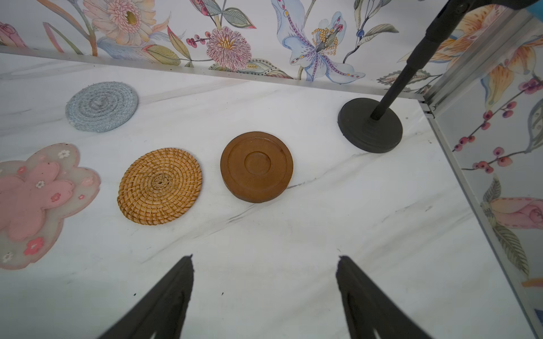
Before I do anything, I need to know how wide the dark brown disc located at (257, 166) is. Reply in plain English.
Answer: The span of the dark brown disc located at (257, 166) from edge to edge is 10.7 cm.
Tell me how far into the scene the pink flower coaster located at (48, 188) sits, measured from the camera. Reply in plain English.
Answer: Relative to the camera, the pink flower coaster located at (48, 188) sits at a depth of 24.5 cm.
